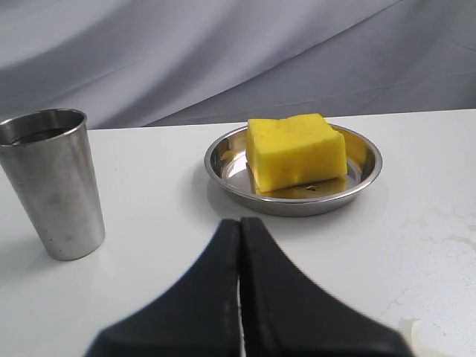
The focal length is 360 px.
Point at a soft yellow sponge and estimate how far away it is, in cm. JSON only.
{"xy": [296, 150], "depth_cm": 44.9}
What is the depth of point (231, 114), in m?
1.135
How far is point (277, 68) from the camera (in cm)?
106.8
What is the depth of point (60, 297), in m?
0.347
